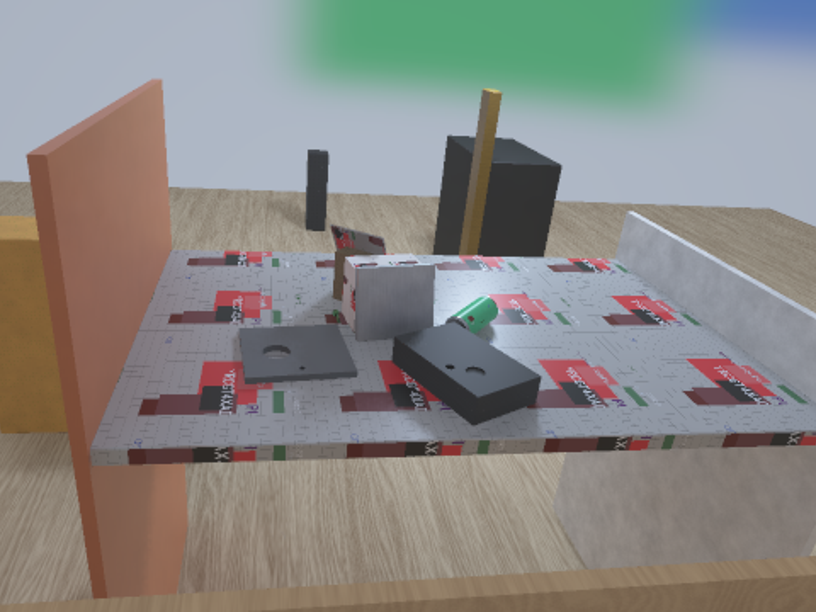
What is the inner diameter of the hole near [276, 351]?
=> About 0.048 m
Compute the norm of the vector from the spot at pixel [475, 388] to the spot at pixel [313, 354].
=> About 0.290 m
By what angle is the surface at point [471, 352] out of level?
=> About 0 deg
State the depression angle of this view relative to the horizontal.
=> About 24 deg
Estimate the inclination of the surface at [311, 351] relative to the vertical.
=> About 90 deg
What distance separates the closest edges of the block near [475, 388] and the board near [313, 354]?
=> About 0.071 m
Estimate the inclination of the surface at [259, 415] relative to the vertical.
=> About 90 deg
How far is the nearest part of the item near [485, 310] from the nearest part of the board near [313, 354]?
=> About 0.194 m
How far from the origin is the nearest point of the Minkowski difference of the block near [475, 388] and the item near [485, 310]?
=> About 0.016 m
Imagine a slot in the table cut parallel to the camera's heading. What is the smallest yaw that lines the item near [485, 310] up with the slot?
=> About 29 deg
